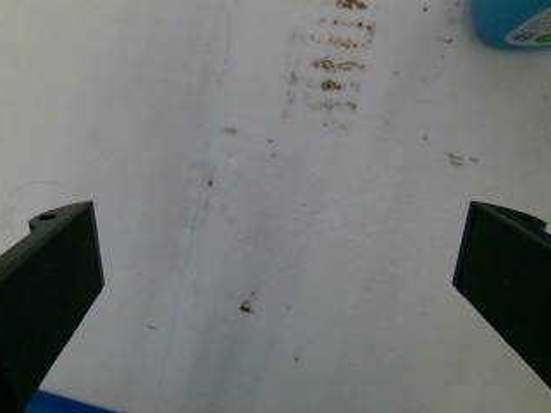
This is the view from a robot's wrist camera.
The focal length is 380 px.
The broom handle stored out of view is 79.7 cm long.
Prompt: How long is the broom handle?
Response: 79.7 cm

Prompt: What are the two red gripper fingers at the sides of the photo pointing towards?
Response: They're black, not red, and point inwards.

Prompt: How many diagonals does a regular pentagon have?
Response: A regular pentagon has five diagonals.

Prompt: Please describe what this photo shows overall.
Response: A pale, whitish surface fills most of the view, marked with brown smudges and small dark specks. A gripper finger comes in from each side, and parts of two other objects show at the upper right and lower left edges.

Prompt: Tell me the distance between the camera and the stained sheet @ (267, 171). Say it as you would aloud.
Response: two hundred fourteen millimetres

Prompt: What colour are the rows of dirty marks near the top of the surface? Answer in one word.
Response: Brown

